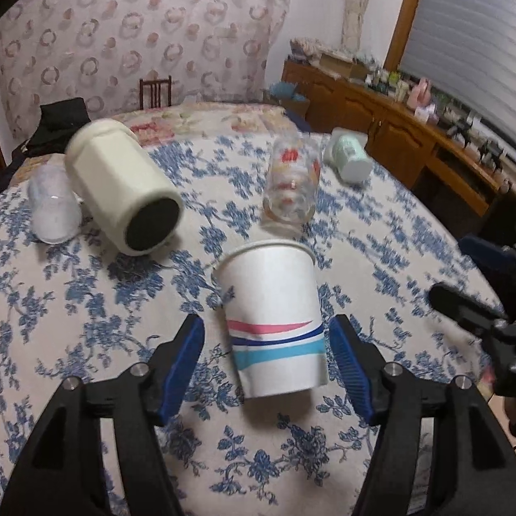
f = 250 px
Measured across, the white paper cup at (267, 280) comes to 5.4cm.
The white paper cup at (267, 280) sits 13.5cm from the camera.
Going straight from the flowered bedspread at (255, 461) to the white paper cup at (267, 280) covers 11.7cm.
